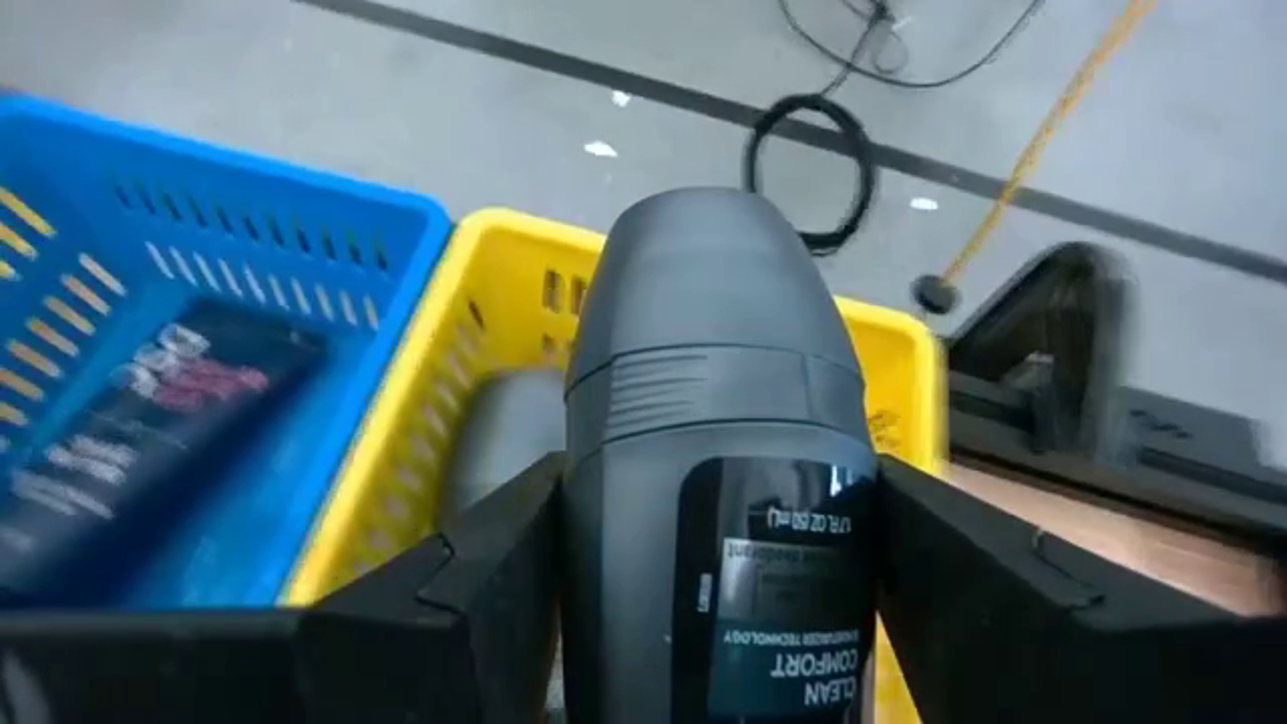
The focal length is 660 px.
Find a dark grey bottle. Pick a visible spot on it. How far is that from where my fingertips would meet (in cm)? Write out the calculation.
Where the fingertips would meet: at (713, 480), depth ≈ 10.9 cm
Dark grey bottle: at (702, 403), depth ≈ 8.4 cm
Forward = object depth − fingertip depth = 8.4 − 10.9 = -2.5 cm
Right of the fingertips ≈ -0.4 cm
Down from the fingertips ≈ -1.4 cm
Straight-line distance = √(forward² + right² + down²) = √((-2.5)² + (-0.4)² + (-1.4)²) = 2.9 cm
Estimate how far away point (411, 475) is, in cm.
13.8
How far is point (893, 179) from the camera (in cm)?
154.0
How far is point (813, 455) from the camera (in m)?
0.082
